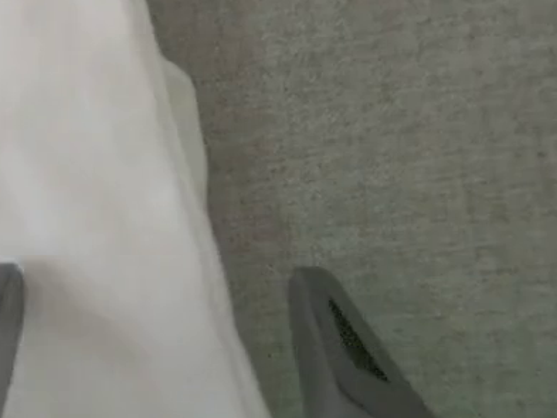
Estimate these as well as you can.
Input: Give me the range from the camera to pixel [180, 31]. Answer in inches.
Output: 4.9 in
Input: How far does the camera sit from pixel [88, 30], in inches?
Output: 4.5 in
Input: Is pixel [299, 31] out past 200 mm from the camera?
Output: No
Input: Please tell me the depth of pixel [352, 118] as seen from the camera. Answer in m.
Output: 0.118 m
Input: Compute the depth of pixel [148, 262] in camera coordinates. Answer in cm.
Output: 10.8 cm
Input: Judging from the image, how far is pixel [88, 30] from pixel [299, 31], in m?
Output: 0.036 m
